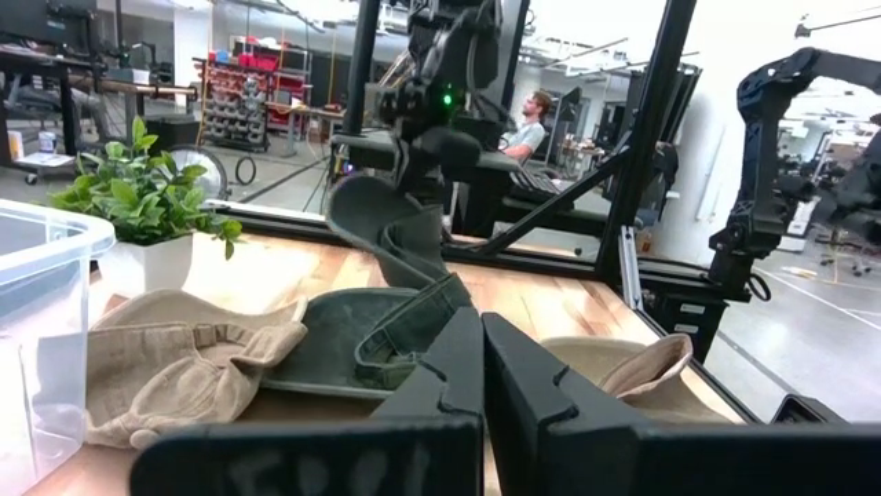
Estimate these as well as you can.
Q1. Which edge of the image, left or right, is the gripper closer to than the plant at (139, 192) is?
A1. Right.

Q2. If a left-to-right scan line sweeps across the photo, does it pass the gripper after or before the tan hat at (182, 353)?
A2. After.

